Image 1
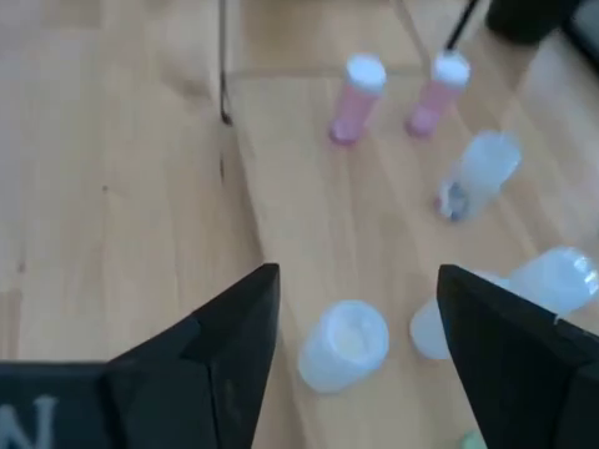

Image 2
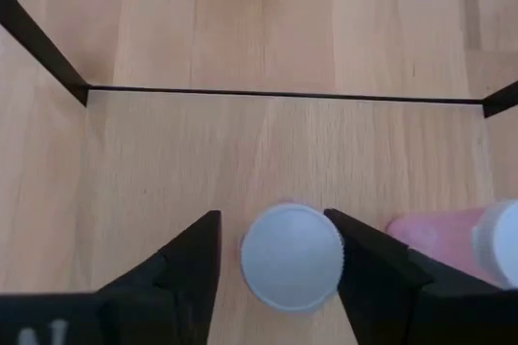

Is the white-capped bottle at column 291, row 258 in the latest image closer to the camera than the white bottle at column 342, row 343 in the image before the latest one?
yes
